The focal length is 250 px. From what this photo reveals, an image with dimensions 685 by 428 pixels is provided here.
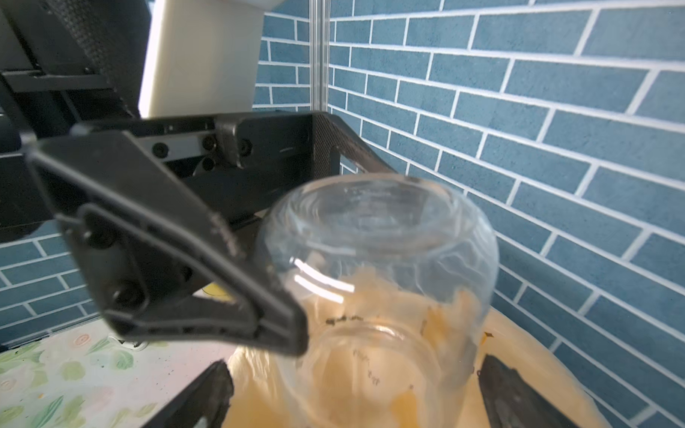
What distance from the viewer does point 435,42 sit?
0.413m

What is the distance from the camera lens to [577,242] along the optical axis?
309mm

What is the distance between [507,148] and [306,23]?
492mm

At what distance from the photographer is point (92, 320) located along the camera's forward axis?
0.543 metres

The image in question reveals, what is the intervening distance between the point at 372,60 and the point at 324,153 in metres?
0.488

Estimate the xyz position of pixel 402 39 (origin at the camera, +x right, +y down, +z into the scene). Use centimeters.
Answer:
(10.9, -29.0, 46.2)

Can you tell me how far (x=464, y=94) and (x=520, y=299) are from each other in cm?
30.9

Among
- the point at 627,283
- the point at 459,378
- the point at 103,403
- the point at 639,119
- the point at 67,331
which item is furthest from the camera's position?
the point at 67,331

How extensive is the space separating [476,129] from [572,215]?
0.169m

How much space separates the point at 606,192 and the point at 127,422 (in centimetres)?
73.1

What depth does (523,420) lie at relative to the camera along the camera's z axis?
66 millimetres

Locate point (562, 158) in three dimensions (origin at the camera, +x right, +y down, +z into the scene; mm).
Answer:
(271, -63, 309)

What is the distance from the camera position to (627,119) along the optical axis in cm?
25.8

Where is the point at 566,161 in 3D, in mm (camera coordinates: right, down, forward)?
(274, -59, 306)

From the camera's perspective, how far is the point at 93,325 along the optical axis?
533 millimetres

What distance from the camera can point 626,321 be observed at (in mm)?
282

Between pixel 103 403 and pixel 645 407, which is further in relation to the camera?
pixel 103 403

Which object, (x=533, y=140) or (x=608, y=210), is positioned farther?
(x=533, y=140)

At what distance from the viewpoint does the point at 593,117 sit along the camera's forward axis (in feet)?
0.915

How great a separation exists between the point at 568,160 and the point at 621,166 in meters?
0.046

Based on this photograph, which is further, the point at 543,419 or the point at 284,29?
the point at 284,29

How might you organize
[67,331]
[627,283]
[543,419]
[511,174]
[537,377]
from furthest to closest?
[67,331] → [511,174] → [627,283] → [537,377] → [543,419]

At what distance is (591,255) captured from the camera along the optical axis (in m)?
0.300
